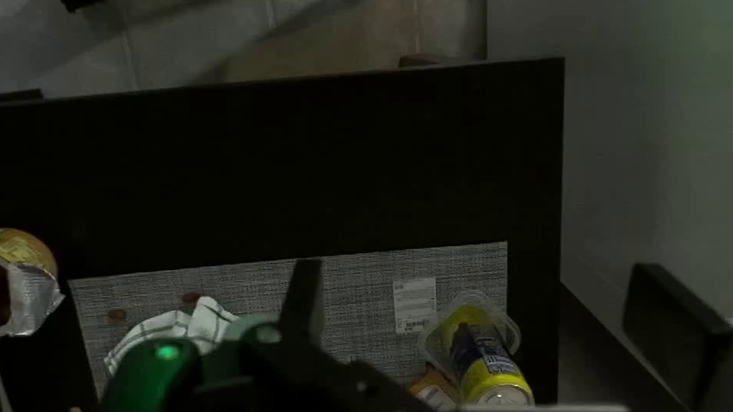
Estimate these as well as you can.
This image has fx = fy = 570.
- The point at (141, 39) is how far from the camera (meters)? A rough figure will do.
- Somewhere near 1.21 metres.
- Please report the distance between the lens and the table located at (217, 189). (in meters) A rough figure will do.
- Looks like 0.55 metres.
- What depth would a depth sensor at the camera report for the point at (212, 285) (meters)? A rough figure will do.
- 0.57 metres, roughly.
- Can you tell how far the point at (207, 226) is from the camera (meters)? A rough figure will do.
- It's about 0.56 metres away.
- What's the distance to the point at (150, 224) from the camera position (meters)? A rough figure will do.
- 0.55 metres from the camera.
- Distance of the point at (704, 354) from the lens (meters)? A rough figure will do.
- The point at (704, 354) sits about 0.12 metres away.
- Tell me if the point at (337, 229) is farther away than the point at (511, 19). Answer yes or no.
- no
